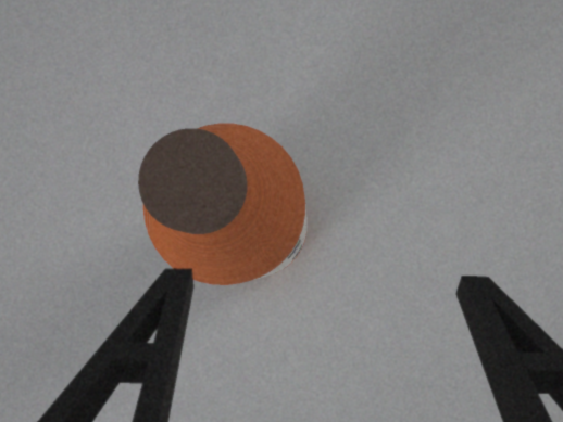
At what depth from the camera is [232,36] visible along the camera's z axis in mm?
343

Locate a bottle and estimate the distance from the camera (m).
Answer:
(211, 196), 0.144 m

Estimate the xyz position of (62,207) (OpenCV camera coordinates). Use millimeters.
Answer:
(-146, -2, 338)

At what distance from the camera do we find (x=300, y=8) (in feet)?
1.12

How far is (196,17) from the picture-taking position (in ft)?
1.14

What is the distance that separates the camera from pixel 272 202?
179 millimetres

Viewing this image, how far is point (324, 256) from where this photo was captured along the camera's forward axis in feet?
1.06

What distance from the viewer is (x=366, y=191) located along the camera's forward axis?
0.33m

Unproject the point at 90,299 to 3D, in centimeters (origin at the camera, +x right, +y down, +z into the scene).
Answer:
(-12.5, 5.8, 33.0)

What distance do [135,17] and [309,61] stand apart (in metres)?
0.12

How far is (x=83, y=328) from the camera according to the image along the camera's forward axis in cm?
32.9

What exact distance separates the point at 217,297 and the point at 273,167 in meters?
0.16

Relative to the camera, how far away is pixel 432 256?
321 mm
